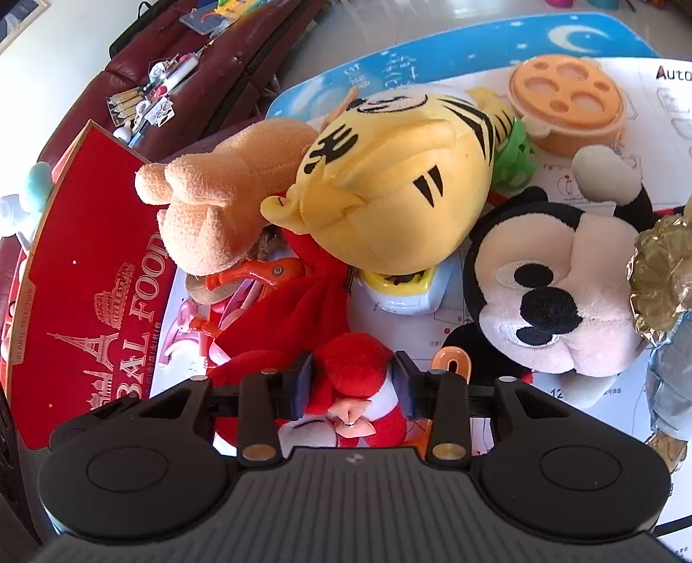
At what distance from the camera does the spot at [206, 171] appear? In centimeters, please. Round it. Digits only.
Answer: 20
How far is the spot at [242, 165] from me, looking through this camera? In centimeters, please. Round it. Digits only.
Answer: 23
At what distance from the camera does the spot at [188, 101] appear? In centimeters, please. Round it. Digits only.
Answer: 104
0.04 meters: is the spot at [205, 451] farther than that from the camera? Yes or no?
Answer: Yes
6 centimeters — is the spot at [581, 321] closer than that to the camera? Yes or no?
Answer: No
